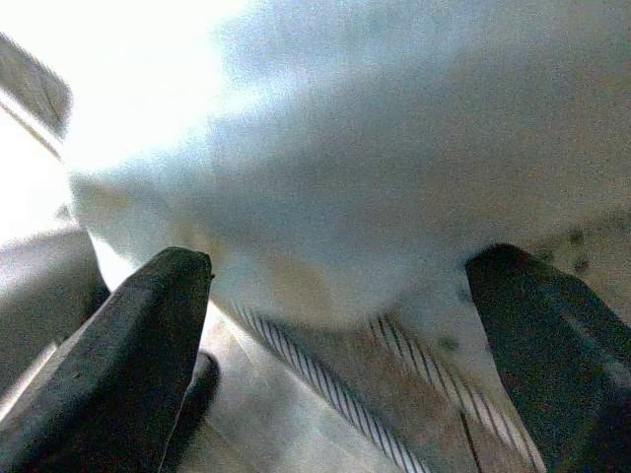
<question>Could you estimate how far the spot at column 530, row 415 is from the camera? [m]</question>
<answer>0.08 m</answer>
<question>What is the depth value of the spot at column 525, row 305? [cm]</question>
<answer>8 cm</answer>
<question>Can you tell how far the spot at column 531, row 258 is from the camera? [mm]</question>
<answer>82 mm</answer>
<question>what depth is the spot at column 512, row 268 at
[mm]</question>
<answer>80 mm</answer>
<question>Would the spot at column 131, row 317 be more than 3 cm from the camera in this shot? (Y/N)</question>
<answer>Y</answer>
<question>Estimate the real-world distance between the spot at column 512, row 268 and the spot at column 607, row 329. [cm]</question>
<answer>2 cm</answer>
